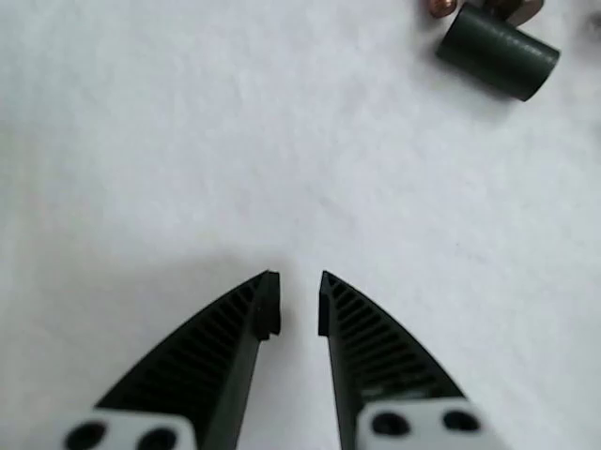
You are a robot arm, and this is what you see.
The distance between the lens and the spot at [196, 358] is 9.1 centimeters.
The distance from the camera to the spot at [547, 314] is 13.6 centimeters.
The image puts the spot at [341, 258] at a depth of 14.0 centimeters.
The distance between the camera and the spot at [467, 243] comes out to 14.0 centimeters.
